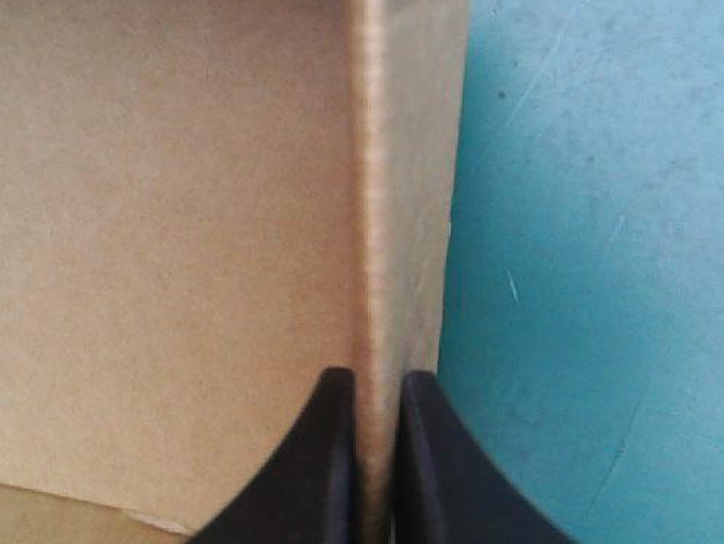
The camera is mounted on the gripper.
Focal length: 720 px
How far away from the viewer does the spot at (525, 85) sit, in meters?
0.205 m
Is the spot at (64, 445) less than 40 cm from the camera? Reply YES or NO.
YES
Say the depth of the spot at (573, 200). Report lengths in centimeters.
20.5 cm
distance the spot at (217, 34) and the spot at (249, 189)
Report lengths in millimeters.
44 mm
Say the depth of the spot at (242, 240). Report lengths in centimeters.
20.9 cm
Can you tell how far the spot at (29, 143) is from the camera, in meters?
0.217 m
